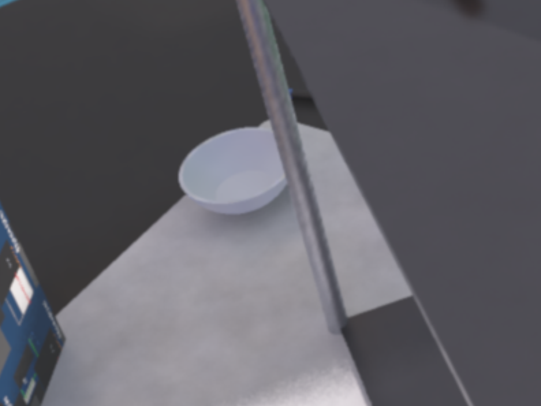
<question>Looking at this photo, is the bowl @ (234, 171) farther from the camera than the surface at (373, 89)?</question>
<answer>Yes.</answer>
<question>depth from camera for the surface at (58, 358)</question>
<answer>807 mm.</answer>
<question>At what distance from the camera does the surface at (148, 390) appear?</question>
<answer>767 mm.</answer>
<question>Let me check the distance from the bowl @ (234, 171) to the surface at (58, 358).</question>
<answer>213 mm.</answer>
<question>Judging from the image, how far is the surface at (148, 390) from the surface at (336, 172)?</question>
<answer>240 mm.</answer>
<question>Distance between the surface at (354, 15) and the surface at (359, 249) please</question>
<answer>341 mm.</answer>
